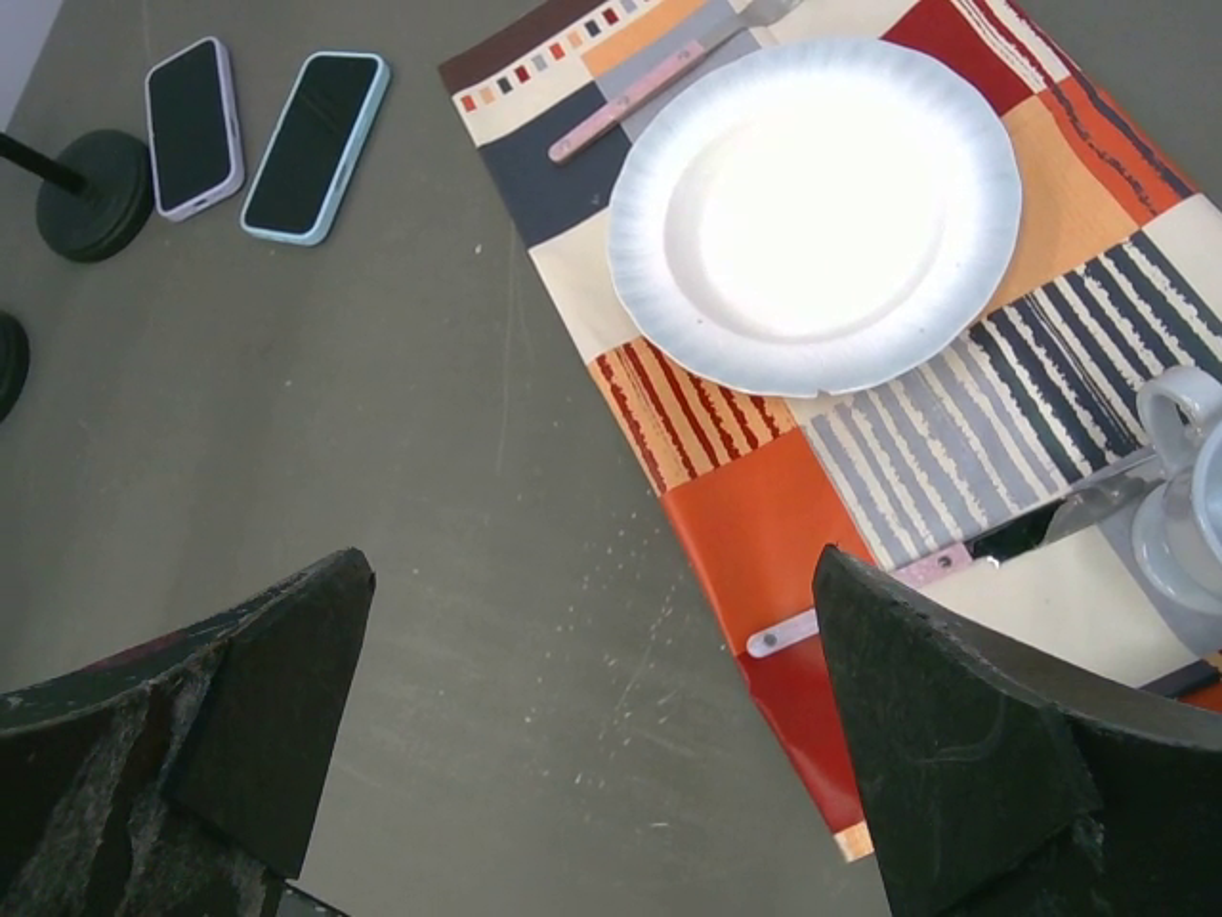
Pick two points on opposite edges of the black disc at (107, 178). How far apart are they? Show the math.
True size ≈ 11.1 cm
Opposite edges: (63, 256), (133, 135)
Size in the image = √((133 − 63)² + (256 − 135)²) = 140 px
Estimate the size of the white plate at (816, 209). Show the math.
True size ≈ 20.7 cm
Opposite edges: (609, 244), (1021, 192)
Size in the image = √((1021 − 609)² + (244 − 192)²) = 415 px
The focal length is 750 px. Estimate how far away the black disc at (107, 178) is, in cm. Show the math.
Distance = focal length × true size ÷ size in the image = 750 × 11.1 ÷ 140 = 59.5 cm
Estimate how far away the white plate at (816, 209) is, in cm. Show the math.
Distance = focal length × true size ÷ size in the image = 750 × 20.7 ÷ 415 = 37.4 cm
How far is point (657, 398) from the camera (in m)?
0.421
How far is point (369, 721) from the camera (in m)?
0.436
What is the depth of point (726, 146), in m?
0.423
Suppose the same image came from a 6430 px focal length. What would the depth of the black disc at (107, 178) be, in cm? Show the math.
Distance = focal length × true size ÷ size in the image = 6430 × 11.1 ÷ 140 = 509.8 cm
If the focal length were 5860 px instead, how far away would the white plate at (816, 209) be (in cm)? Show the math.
Distance = focal length × true size ÷ size in the image = 5860 × 20.7 ÷ 415 = 292.3 cm
